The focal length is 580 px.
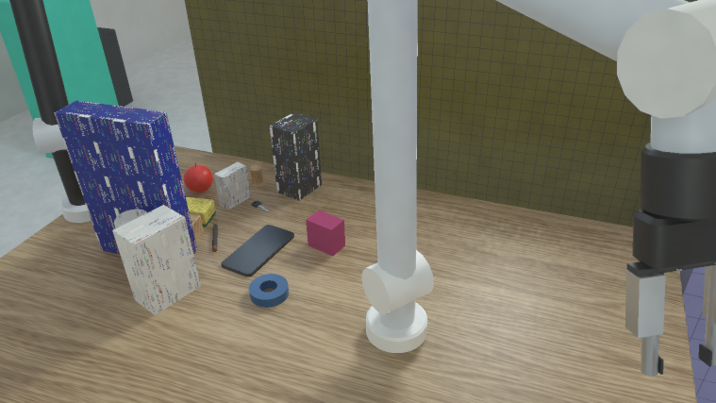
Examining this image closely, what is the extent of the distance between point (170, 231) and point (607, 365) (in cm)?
74.8

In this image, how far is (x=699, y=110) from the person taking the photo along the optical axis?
41.6 cm

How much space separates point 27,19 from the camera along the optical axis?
3.611 ft

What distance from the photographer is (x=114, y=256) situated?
116.8cm

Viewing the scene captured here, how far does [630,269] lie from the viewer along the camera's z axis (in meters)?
0.48

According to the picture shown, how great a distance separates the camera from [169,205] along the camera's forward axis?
3.480ft

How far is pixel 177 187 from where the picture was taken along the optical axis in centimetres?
107.8

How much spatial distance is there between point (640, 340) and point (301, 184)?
752 millimetres

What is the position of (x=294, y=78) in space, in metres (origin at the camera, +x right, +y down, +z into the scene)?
(-0.172, -0.334, 1.584)

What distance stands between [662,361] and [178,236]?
77.3cm

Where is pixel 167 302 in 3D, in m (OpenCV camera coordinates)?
(-0.339, 0.180, 1.034)

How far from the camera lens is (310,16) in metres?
1.47

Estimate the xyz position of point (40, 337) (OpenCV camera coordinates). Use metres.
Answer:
(-0.536, 0.229, 0.986)

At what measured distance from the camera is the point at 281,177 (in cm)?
132.1

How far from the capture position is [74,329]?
998 mm

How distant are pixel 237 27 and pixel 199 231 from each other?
63.7 centimetres

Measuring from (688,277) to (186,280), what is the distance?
101.0 cm
